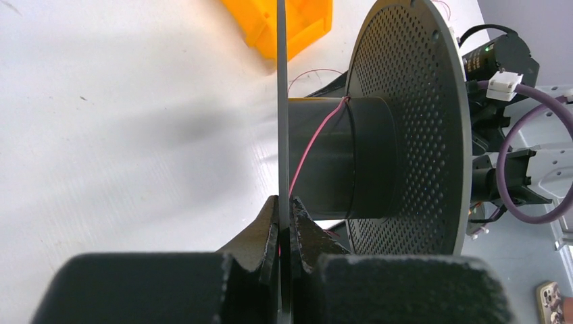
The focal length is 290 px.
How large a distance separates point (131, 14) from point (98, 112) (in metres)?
0.133

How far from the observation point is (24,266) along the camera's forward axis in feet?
0.992

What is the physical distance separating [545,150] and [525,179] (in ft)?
0.169

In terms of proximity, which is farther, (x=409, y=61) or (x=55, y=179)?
(x=55, y=179)

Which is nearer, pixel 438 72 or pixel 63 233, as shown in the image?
pixel 438 72

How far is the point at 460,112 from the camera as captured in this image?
0.111m

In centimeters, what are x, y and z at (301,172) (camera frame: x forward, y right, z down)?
(16.6, 0.6, 0.4)

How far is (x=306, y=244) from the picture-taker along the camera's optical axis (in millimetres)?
83

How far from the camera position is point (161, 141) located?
0.368m

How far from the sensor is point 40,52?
0.326 metres

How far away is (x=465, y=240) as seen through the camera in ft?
1.908

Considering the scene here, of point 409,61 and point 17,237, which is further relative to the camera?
point 17,237

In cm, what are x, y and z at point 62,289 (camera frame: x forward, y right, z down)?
(3.1, -2.4, 1.3)

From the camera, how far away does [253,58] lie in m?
0.429

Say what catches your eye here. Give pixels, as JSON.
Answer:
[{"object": "hair-thin red cable", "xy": [311, 143]}]

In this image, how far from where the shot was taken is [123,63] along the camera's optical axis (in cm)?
35.9

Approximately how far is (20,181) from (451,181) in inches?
15.75

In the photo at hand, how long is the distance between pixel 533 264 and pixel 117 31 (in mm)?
911
